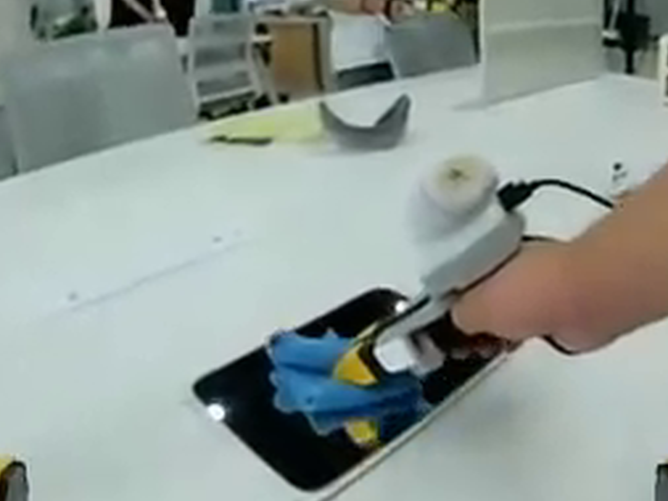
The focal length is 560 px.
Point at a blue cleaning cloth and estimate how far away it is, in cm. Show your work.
Location: (304, 388)
Edge pixels: (267, 346), (406, 428)
Apparent size = √((406 − 267)² + (428 − 346)²) = 161 px
True size ≈ 12.8 cm
Distance = focal length × true size ÷ apparent size = 560 × 12.8 ÷ 161 = 44.5 cm
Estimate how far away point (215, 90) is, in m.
3.284
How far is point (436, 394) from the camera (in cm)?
42.5
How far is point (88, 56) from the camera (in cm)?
116.5
